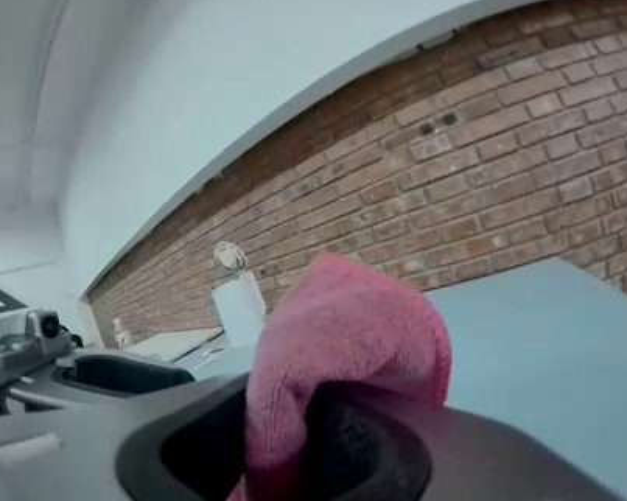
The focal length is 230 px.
<question>Compare the depth of pixel [464, 97] and the cloth at [344, 333]. Which is farther?
1) pixel [464, 97]
2) the cloth at [344, 333]</question>
<answer>1</answer>
<question>In this picture, how far from the camera is pixel [329, 344]?
1) 0.084 m
2) 0.021 m
3) 0.169 m
4) 0.042 m</question>
<answer>1</answer>
<question>Given 1.3 m, is pixel [238, 338] nearer the camera than that?
1) Yes
2) No</question>
<answer>1</answer>
<question>Length of the straight line joining the cloth at [344, 333] and pixel [329, 344]?</question>
<answer>0.007 m</answer>
<question>Find the depth of pixel [458, 279].
1) 0.634 m
2) 0.295 m
3) 1.361 m
4) 2.922 m</question>
<answer>1</answer>
<question>Can you tell how far pixel [72, 297] is from the camera?
1) 2.437 m
2) 3.873 m
3) 9.784 m
4) 6.156 m</question>
<answer>1</answer>
